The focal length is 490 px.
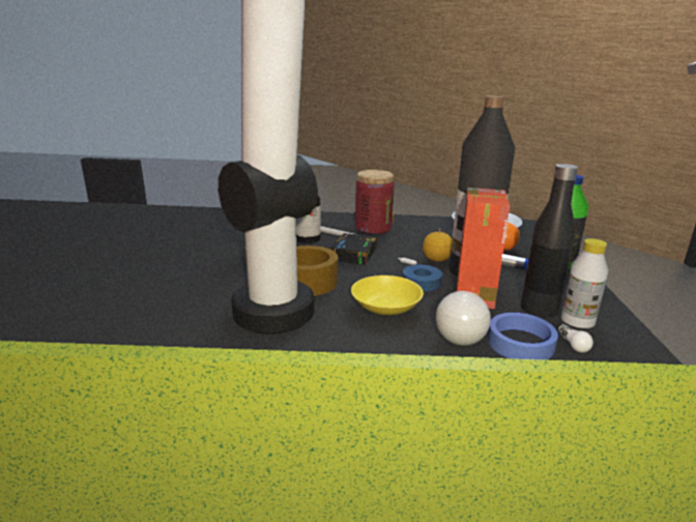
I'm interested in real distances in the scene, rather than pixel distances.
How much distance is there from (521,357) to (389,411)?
0.863 feet

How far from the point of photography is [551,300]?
29.08 inches

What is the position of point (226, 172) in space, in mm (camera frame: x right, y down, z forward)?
(-156, -114, 645)

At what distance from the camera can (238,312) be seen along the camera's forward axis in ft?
2.300

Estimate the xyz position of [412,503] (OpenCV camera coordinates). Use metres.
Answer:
(0.067, 0.250, 0.503)

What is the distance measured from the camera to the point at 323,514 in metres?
0.515

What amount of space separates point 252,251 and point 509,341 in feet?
1.202

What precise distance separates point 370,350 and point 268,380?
23.5 centimetres

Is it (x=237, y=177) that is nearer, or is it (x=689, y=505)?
(x=689, y=505)

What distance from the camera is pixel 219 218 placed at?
1.164 m

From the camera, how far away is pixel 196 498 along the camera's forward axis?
0.514 meters

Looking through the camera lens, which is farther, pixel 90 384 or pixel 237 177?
pixel 237 177

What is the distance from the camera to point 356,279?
0.869 meters

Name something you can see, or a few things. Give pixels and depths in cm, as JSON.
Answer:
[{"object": "bulb", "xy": [576, 339], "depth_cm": 65.1}, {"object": "box", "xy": [483, 242], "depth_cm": 73.5}]

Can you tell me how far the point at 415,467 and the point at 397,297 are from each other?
34.5cm

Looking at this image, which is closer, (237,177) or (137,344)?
(237,177)

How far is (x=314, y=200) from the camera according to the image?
2.231ft

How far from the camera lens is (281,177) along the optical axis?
63.7 centimetres
